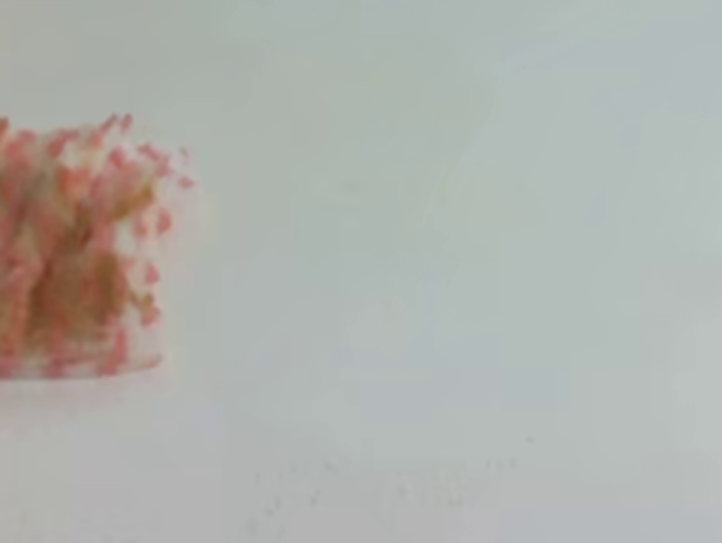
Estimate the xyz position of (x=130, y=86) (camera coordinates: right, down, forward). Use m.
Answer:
(-0.082, -0.066, 0.472)

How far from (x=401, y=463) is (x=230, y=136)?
154 millimetres

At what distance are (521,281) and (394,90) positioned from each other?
0.110m

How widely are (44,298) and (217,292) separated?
5.1 centimetres

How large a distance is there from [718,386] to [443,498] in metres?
0.090

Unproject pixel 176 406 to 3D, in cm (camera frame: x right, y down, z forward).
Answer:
(-4.9, 3.6, 35.5)

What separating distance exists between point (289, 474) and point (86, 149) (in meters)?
0.139

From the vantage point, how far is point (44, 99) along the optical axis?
463 mm

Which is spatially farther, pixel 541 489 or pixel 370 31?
pixel 370 31

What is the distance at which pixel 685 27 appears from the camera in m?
0.526

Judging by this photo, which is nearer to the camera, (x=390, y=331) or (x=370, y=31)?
(x=390, y=331)

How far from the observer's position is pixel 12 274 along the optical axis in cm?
37.4

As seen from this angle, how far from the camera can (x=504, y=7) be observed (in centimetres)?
53.1

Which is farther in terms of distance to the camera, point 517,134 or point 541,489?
point 517,134

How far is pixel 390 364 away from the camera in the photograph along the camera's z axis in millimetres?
372

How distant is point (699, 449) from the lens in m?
0.355

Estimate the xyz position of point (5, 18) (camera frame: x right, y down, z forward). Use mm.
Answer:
(-135, -96, 503)

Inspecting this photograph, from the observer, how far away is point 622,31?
0.520m

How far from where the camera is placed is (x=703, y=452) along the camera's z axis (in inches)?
13.95

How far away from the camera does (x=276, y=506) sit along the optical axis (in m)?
0.331

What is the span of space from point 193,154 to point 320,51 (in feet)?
0.266
